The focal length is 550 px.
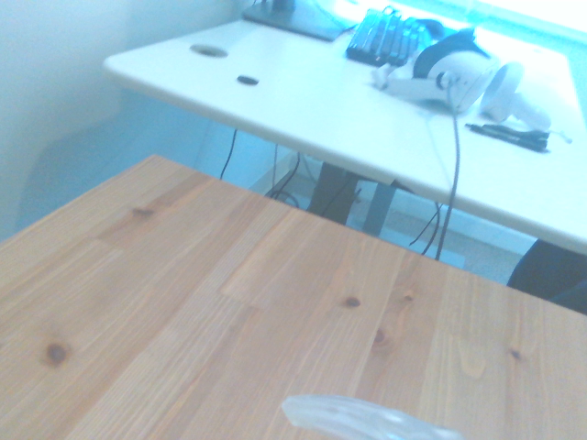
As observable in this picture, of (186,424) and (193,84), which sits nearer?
(186,424)

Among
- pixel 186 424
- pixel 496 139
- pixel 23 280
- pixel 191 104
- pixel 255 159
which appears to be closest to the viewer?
pixel 186 424

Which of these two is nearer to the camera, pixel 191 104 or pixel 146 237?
pixel 146 237

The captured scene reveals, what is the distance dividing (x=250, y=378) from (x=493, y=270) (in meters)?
1.921

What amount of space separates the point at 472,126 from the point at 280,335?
0.725 meters

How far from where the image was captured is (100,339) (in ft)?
1.368

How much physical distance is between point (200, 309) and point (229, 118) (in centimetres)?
45.4

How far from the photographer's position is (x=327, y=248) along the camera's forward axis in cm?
59.6

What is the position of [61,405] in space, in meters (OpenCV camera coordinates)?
(-0.148, 0.119, 0.359)

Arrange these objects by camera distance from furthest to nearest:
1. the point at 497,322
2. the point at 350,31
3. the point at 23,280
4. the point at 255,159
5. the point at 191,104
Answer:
the point at 255,159 > the point at 350,31 > the point at 191,104 > the point at 497,322 > the point at 23,280

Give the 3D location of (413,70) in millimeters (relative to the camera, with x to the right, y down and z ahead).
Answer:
(237, -297, 1103)

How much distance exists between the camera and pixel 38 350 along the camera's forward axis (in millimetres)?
396

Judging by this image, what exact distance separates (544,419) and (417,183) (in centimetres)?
39.9

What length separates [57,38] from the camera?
94.9 centimetres

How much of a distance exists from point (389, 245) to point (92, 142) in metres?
0.740

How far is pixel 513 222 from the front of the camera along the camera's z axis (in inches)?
29.48

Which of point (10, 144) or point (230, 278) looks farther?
point (10, 144)

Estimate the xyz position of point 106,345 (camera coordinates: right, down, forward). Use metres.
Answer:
(-0.137, 0.092, 0.413)

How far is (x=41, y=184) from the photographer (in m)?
1.031

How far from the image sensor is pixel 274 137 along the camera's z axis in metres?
0.845

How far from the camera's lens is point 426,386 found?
44.5 centimetres

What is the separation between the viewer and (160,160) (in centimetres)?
69.4

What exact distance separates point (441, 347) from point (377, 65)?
950 millimetres
